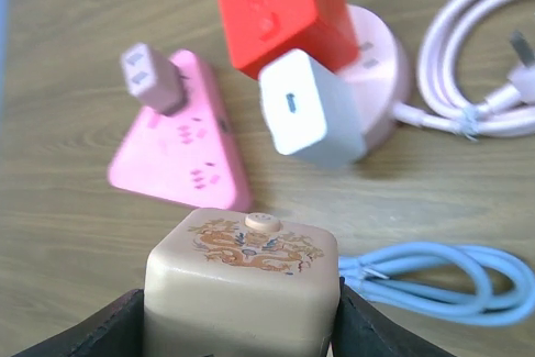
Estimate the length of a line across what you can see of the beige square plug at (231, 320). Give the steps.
Physical size ≈ 5.3 cm
Edge pixels: (145, 301), (328, 342)
Size in pixels = √((328 − 145)² + (342 − 301)²) = 188 px
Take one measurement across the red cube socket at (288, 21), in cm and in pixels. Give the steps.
Physical size ≈ 7.6 cm
Edge pixels: (224, 28), (349, 16)
Size in pixels = √((349 − 224)² + (28 − 16)²) = 126 px
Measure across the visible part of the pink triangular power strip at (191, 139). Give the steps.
Physical size ≈ 12.2 cm
Edge pixels: (176, 202), (209, 66)
Size in pixels = √((209 − 176)² + (202 − 66)²) = 140 px
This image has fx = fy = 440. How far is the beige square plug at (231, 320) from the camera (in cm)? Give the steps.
Depth = focal length × physical size ÷ size in pixels = 440 × 5.3 ÷ 188 = 12.4 cm
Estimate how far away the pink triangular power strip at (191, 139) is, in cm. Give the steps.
Depth = focal length × physical size ÷ size in pixels = 440 × 12.2 ÷ 140 = 38.3 cm
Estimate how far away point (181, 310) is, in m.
0.121
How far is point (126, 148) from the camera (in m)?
0.383
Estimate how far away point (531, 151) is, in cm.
24.2
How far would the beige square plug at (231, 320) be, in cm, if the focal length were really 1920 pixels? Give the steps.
Depth = focal length × physical size ÷ size in pixels = 1920 × 5.3 ÷ 188 = 54.1 cm
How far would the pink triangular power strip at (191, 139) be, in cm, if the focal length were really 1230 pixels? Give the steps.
Depth = focal length × physical size ÷ size in pixels = 1230 × 12.2 ÷ 140 = 107.2 cm
